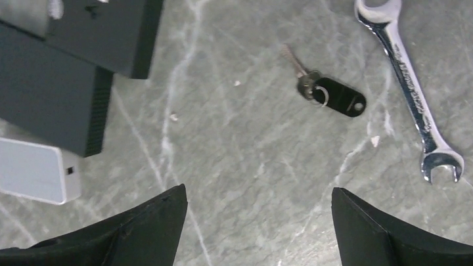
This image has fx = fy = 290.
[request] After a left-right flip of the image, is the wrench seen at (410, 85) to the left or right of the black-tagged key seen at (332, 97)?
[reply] left
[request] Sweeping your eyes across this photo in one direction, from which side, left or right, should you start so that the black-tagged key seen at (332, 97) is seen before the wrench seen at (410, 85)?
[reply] left
